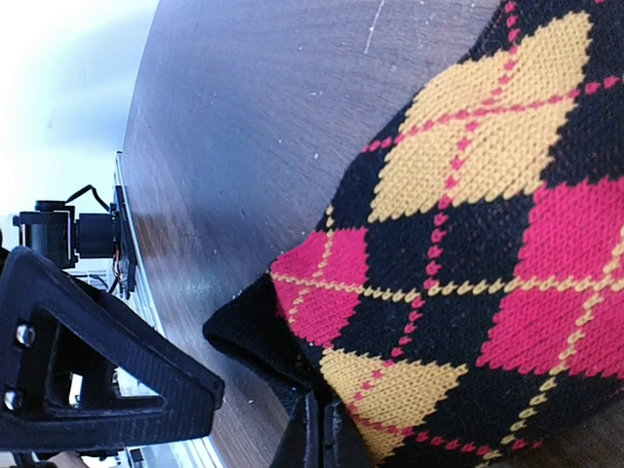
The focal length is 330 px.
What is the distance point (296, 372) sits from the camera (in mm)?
94

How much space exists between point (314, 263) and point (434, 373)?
4.2 centimetres

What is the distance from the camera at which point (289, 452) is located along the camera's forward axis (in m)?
0.062

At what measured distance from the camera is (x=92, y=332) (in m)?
0.079

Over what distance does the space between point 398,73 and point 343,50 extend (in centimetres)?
2.5

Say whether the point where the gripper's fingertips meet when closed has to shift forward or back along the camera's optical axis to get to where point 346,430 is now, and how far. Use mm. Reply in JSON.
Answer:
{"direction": "back", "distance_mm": 22}

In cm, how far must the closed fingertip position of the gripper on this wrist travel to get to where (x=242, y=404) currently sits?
7.3

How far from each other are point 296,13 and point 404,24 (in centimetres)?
5.8

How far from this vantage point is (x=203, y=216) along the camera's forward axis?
0.176 metres

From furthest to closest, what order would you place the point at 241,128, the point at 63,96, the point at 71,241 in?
the point at 63,96
the point at 71,241
the point at 241,128

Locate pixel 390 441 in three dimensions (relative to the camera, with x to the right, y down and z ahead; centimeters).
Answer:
(1.8, 5.1, 6.8)

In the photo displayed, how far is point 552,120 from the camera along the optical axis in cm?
4.3

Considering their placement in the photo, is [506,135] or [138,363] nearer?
[506,135]

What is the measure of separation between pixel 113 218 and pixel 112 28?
1.042 ft

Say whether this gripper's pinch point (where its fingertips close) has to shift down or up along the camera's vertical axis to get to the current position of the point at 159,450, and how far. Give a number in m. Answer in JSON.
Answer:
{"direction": "down", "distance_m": 0.233}

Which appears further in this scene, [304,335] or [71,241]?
[71,241]

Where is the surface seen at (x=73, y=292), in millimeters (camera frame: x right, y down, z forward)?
(-73, 18, 79)

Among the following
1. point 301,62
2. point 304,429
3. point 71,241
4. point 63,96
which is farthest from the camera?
point 63,96

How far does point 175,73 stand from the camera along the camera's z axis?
0.245 m

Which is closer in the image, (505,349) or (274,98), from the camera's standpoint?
(505,349)

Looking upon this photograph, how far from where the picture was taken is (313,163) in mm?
105

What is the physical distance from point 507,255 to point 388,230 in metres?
0.027

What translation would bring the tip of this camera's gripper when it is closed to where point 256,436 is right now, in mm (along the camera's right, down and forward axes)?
(-31, 44, 45)

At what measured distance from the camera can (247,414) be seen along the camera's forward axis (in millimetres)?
143

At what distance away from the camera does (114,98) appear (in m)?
0.471

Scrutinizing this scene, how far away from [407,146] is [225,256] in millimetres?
112

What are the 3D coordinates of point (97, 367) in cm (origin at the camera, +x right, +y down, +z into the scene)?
(-10.1, 6.2, 12.0)
